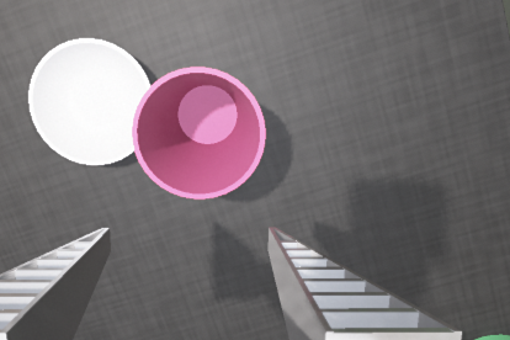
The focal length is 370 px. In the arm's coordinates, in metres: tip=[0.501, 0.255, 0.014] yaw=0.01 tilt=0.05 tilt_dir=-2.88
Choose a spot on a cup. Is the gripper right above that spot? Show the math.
Cup: pixel (198, 132)
Where the gripper would land: (200, 192)
Error right in the picture ≈ -0.008 m
Error up in the picture ≈ 0.021 m
Picture right, in the arm's axes = (cos(yaw), sin(yaw)) = (cos(0.01), sin(0.01)) = (1.000, 0.010)
Picture up, in the arm's axes = (-sin(yaw), cos(yaw)) = (-0.010, 1.000)
Move = error right · picture right + error up · picture up = -0.008 · (1.000, 0.010) + 0.021 · (-0.010, 1.000) = (-0.008, 0.021) m
New position = tip + move = (0.501, 0.255) + (-0.008, 0.021) = (0.493, 0.276) m
Length of the move = √((-0.008)² + 0.021²) = 0.022 m
Lined up (within 0.02 m)? 0.022 ≥ 0.02, so no
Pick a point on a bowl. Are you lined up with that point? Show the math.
Bowl: pixel (88, 100)
Where the gripper would land: (200, 192)
Error right in the picture ≈ -0.100 m
Error up in the picture ≈ 0.047 m
Picture right, in the arm's axes = (cos(yaw), sin(yaw)) = (cos(0.01), sin(0.01)) = (1.000, 0.010)
Picture up, in the arm's axes = (-sin(yaw), cos(yaw)) = (-0.010, 1.000)
Move = error right · picture right + error up · picture up = -0.100 · (1.000, 0.010) + 0.047 · (-0.010, 1.000) = (-0.100, 0.046) m
New position = tip + move = (0.501, 0.255) + (-0.100, 0.046) = (0.401, 0.301) m
Length of the move = √((-0.100)² + 0.046²) = 0.110 m
Lined up (within 0.02 m)? 0.110 ≥ 0.02, so no
